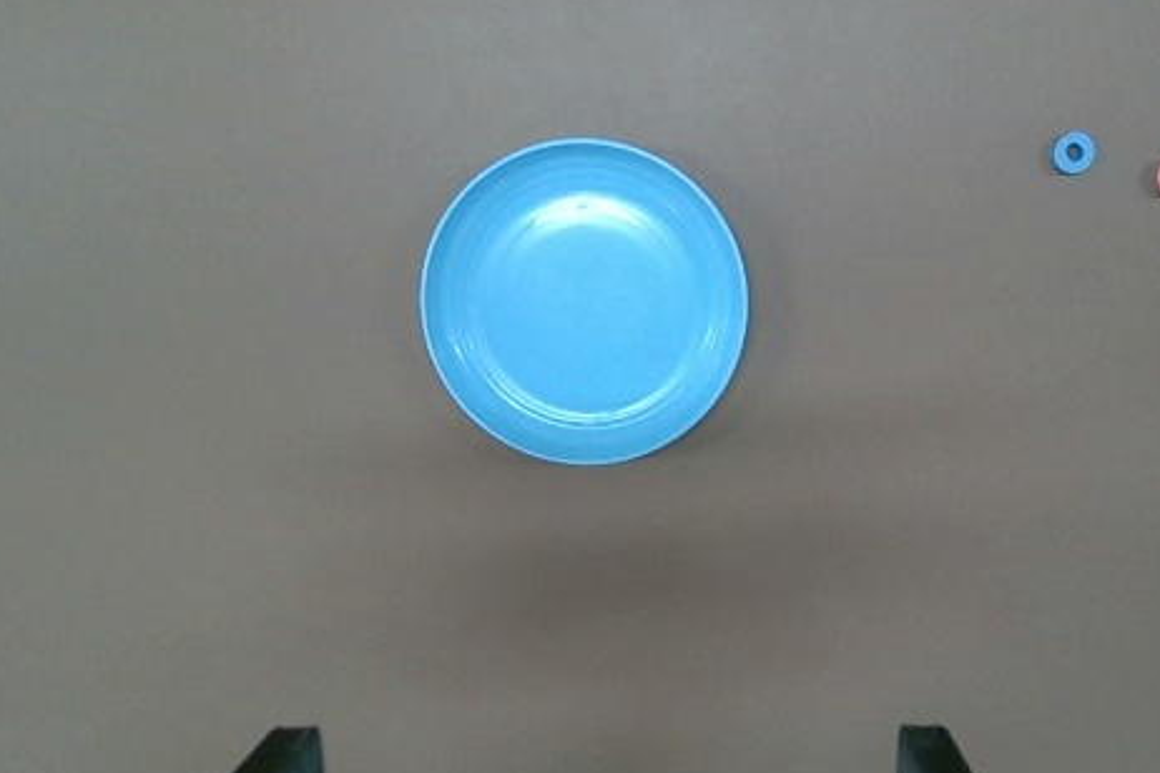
Would a ruler show the blue plate as wider than 400 mm? Answer in JSON.
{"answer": false}

